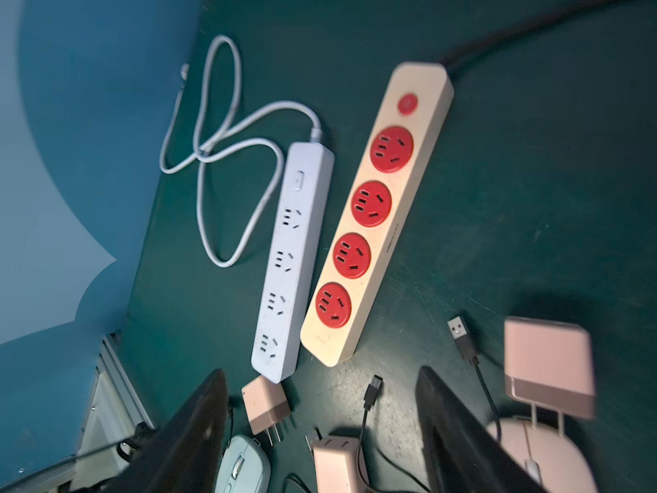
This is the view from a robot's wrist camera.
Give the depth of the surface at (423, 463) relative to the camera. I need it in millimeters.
Approx. 228 mm.
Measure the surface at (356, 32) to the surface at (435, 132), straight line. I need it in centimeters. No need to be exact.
Approx. 15 cm.
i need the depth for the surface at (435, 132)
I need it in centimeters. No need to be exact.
Approx. 22 cm.
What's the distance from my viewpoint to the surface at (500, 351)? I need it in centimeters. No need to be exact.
Approx. 21 cm.
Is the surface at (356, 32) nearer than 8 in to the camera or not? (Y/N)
N.
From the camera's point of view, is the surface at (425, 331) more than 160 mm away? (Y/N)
Y.
